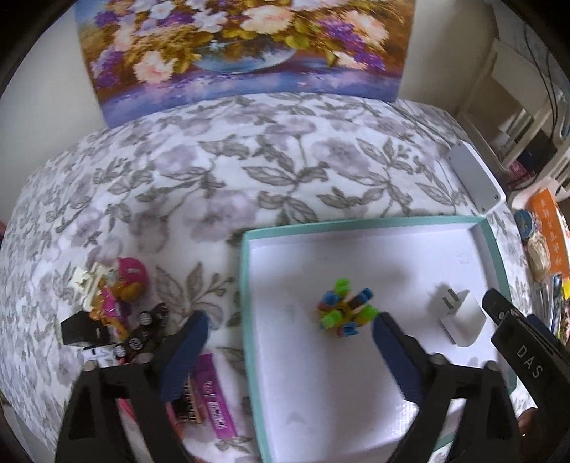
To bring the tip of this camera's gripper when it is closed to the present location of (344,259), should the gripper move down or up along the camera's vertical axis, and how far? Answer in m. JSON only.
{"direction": "up", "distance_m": 0.026}

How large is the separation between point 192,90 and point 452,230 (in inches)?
17.89

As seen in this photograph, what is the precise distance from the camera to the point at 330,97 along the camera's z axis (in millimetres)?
307

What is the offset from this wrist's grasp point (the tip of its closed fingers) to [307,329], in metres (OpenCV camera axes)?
(0.016, 0.030, 0.042)

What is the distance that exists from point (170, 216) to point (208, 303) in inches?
4.20

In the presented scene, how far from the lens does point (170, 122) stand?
10.96 inches

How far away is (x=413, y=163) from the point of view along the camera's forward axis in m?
0.252

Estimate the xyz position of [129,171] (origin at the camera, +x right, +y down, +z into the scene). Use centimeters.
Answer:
(-22.8, -11.4, 23.8)

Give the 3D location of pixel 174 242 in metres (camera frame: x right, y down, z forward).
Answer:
(-0.116, -0.009, 0.201)

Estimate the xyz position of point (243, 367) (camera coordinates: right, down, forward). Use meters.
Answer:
(-0.037, 0.097, 0.162)

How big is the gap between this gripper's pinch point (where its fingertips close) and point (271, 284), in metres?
0.058

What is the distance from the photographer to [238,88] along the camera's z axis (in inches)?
11.51

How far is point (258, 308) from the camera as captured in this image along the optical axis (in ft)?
0.585

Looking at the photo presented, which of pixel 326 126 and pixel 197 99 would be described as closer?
pixel 326 126

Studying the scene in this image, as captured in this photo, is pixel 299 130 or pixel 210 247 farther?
pixel 299 130

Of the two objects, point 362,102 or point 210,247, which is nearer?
point 210,247

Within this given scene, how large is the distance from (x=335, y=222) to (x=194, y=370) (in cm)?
17.1

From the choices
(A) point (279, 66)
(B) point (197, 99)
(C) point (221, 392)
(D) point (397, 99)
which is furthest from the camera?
(D) point (397, 99)

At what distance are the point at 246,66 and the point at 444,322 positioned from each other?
0.441 m

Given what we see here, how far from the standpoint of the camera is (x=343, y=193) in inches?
8.92

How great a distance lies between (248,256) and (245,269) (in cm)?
1.3

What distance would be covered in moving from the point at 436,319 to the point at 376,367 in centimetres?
8.0

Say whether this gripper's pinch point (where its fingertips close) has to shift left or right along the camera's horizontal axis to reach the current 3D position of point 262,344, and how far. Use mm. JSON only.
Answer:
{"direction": "left", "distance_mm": 21}

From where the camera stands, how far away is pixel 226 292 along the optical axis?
0.185m

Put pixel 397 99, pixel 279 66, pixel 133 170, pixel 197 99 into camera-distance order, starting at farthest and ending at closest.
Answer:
pixel 397 99
pixel 197 99
pixel 279 66
pixel 133 170

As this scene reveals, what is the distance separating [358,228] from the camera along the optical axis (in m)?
0.190

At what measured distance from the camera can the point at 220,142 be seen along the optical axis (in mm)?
239
